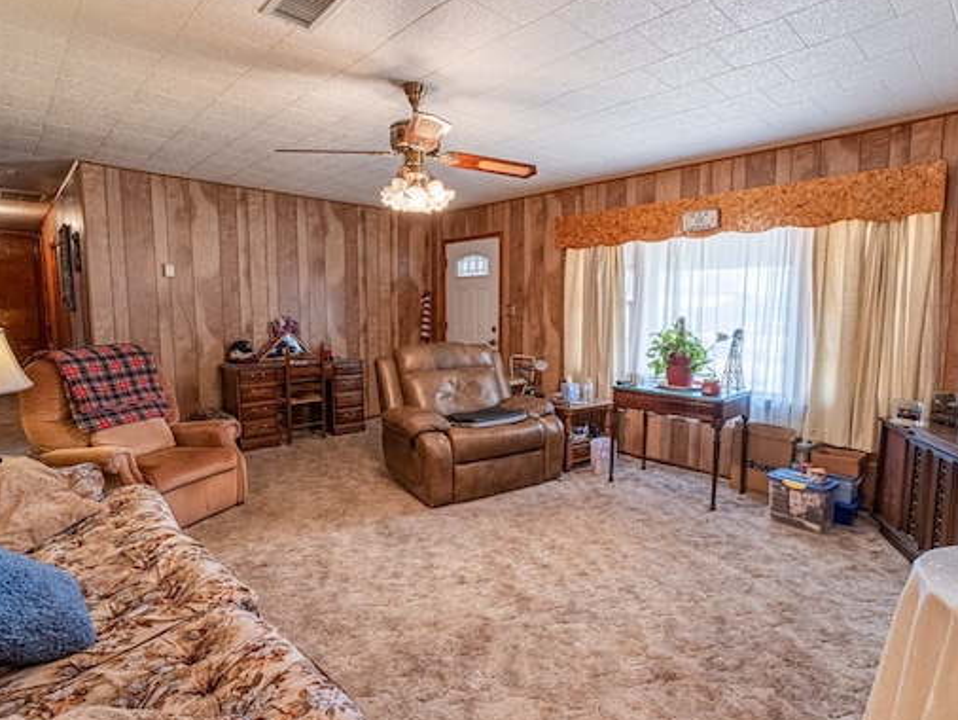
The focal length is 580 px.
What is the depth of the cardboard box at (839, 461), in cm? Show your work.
Edge pixels: (810, 457), (867, 466)
Real span: about 36.4 cm
Span in pixels = sqrt((867 - 810)^2 + (466 - 457)^2) = 58 px
Depth = focal length * real span / span in pixels = 580 * 36.4 / 58 = 364.0 cm
